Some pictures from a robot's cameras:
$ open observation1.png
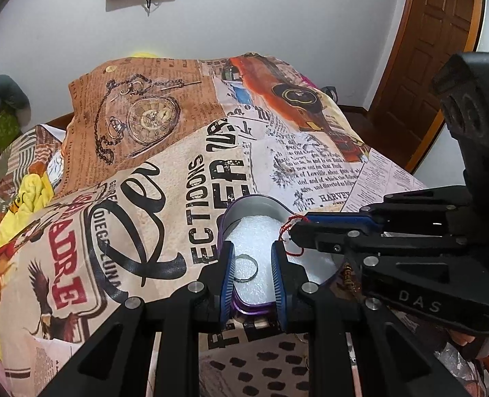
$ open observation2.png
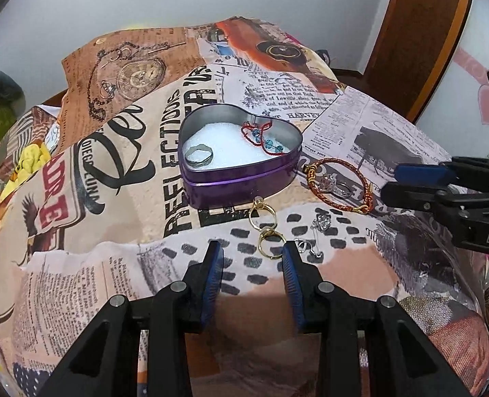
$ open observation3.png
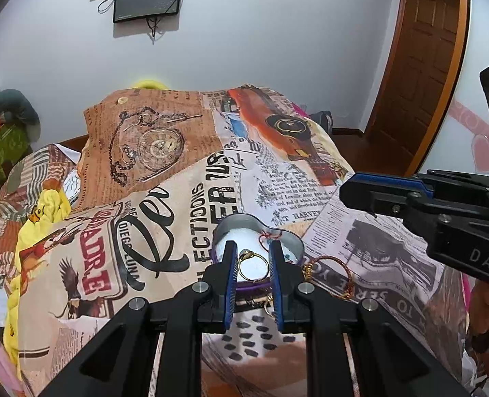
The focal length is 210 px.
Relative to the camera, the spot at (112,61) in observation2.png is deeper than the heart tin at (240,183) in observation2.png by 8.8 inches.
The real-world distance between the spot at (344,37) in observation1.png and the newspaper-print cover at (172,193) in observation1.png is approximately 72.8 inches.
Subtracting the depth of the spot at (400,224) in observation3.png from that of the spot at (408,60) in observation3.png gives 33.5 inches.
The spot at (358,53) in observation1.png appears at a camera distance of 52.5 inches.
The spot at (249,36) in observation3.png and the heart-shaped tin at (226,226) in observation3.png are 55.3 inches apart.
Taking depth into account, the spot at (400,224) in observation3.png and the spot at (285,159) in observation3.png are 12.7 inches apart.
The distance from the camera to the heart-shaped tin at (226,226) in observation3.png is 9.7 inches.
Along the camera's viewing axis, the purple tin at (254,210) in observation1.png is 7.2 inches out.
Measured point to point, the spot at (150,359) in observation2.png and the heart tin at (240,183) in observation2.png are 4.5 inches apart.
